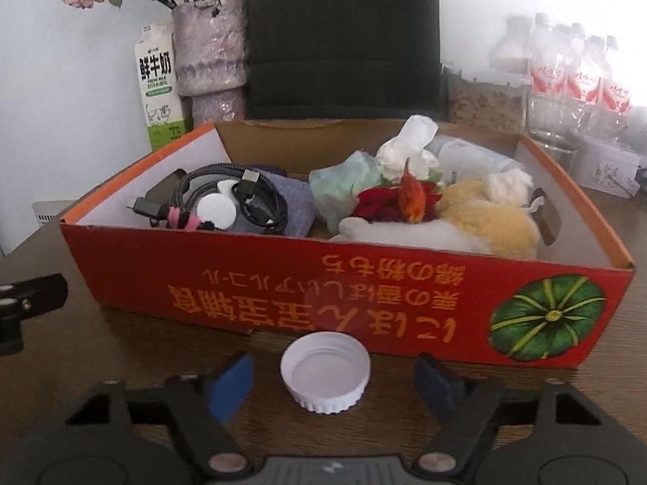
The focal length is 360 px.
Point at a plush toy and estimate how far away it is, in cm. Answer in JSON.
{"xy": [477, 221], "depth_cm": 18.1}
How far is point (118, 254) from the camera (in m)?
0.18
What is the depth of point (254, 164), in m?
0.38
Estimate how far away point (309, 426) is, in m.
0.15
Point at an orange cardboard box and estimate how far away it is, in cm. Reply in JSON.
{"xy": [333, 297], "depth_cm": 16.3}
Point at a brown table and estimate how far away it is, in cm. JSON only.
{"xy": [620, 383], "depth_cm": 15.2}
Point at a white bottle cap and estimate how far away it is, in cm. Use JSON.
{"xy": [325, 378], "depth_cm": 16.0}
